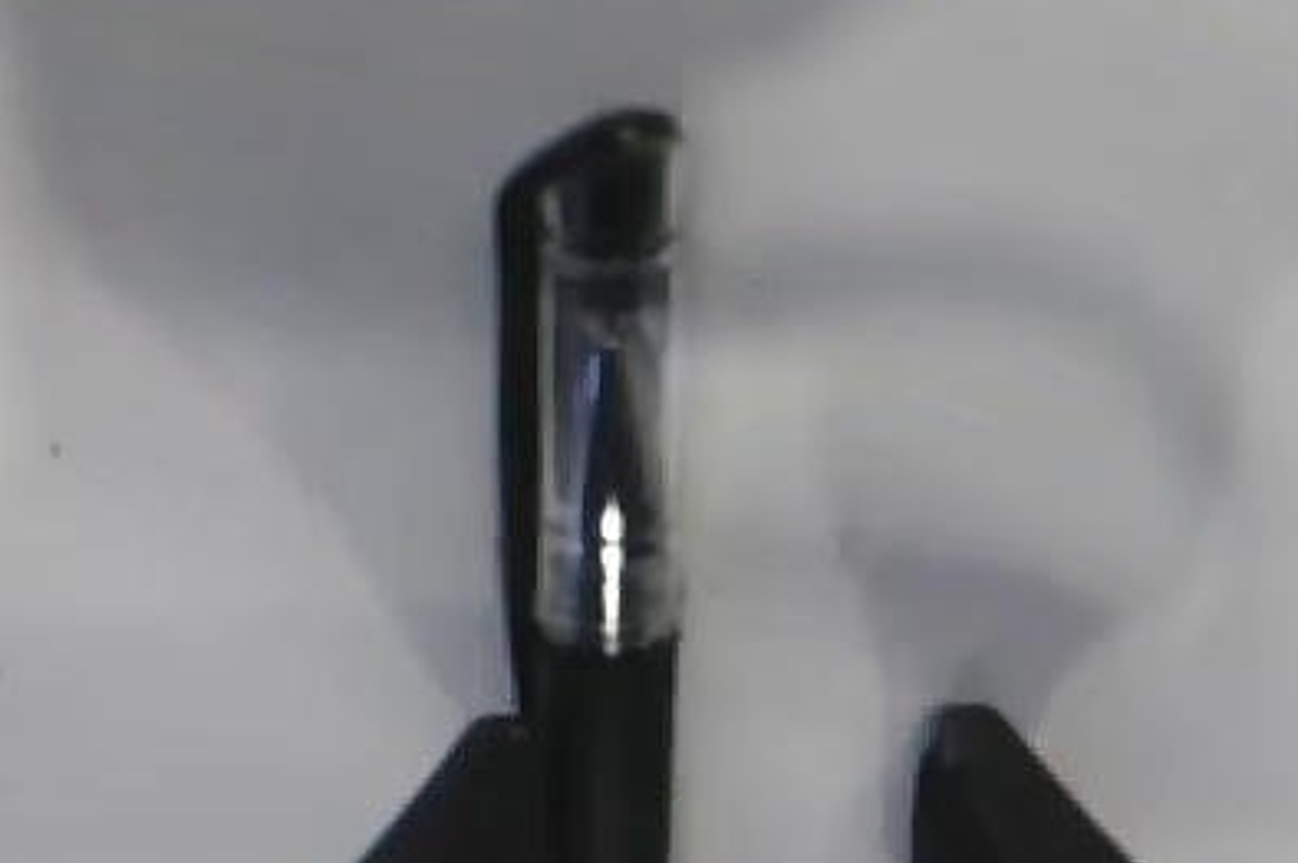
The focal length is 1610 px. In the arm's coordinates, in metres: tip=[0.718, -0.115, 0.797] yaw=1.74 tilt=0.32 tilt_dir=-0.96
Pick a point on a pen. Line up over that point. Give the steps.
Pen: pixel (607, 456)
Where the gripper would land: (725, 759)
Offset right in the picture ≈ -0.007 m
Offset up in the picture ≈ 0.030 m
Picture right, in the arm's axes = (cos(yaw), sin(yaw)) = (cos(1.74), sin(1.74)) = (-0.168, 0.986)
Picture up, in the arm's axes = (-sin(yaw), cos(yaw)) = (-0.986, -0.168)
Move = offset right × picture right + offset up × picture up = -0.007 × (-0.168, 0.986) + 0.030 × (-0.986, -0.168) = (-0.028, -0.012) m
Goal = tip + move = (0.718, -0.115) + (-0.028, -0.012) = (0.690, -0.127) m
Length of the move = √((-0.028)² + (-0.012)²) = 0.030 m
Lined up before moving (within 0.02 m)? 0.030 ≥ 0.02, so no
